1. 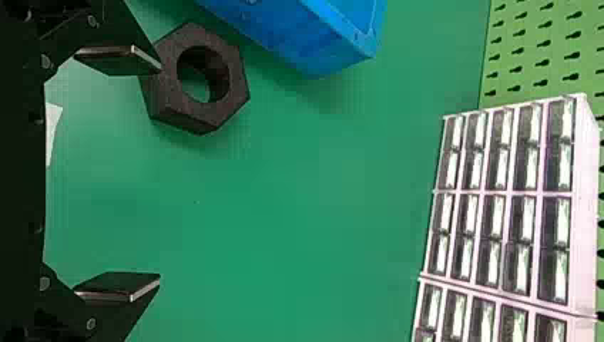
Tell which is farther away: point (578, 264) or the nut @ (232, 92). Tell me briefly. Point (578, 264) is deeper.
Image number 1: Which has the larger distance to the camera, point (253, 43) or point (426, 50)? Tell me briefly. It's point (426, 50).
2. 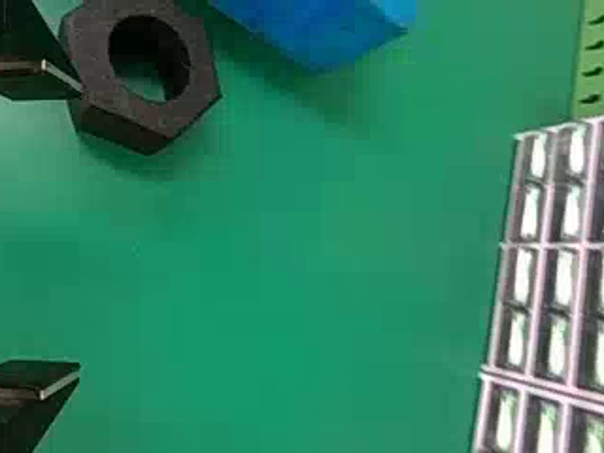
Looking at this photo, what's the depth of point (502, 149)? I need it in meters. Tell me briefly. About 0.574 meters from the camera.
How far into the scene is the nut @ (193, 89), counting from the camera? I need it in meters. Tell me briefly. About 0.249 meters from the camera.
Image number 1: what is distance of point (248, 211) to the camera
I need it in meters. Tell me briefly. I'd say 0.352 meters.
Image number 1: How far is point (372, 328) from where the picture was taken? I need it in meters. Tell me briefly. It's roughly 0.489 meters from the lens.
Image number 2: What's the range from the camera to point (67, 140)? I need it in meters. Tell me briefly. Around 0.248 meters.
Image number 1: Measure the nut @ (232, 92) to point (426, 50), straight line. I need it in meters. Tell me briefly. About 0.475 meters, straight-line.
